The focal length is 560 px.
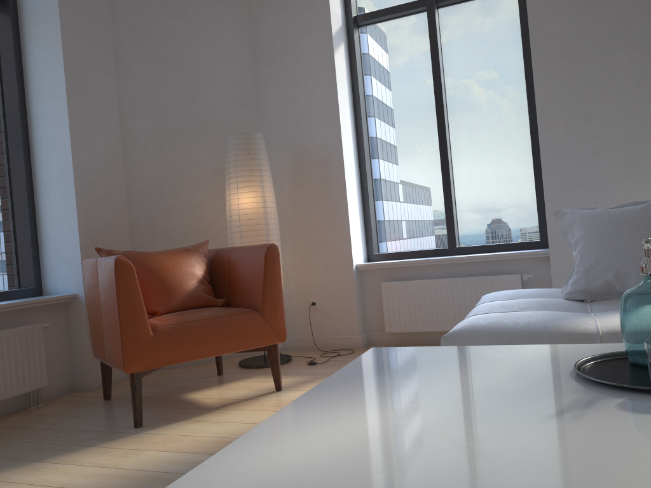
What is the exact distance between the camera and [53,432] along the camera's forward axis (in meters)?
2.64

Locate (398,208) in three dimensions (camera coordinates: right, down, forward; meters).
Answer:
(0.56, -0.28, 4.35)

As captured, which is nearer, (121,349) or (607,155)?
(121,349)

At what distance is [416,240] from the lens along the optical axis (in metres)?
4.31

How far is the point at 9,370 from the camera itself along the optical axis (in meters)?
2.99

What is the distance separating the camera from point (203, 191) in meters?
4.08

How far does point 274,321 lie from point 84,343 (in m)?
1.31

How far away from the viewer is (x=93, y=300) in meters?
2.94

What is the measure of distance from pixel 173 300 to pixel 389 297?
160 centimetres

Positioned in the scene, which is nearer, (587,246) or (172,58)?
(587,246)

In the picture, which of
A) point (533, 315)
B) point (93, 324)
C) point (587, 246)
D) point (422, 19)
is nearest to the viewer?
point (533, 315)

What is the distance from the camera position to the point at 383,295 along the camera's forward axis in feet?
13.1

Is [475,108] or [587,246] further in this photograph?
[475,108]

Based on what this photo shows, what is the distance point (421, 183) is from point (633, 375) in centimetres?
326

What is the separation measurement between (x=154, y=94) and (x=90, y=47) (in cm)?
50

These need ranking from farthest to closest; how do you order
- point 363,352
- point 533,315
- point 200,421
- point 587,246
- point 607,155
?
point 363,352 → point 607,155 → point 200,421 → point 587,246 → point 533,315

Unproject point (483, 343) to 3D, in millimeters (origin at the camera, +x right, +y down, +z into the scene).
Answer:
(535, 337, 1910)

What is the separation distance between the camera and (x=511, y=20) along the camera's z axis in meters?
4.01

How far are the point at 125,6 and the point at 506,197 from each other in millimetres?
2999

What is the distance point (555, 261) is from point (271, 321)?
71.9 inches

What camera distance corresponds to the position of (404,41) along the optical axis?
14.1 ft

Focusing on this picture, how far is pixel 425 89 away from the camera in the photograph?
4.25m

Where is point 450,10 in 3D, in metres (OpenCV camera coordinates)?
(0.92, -1.72, 4.16)
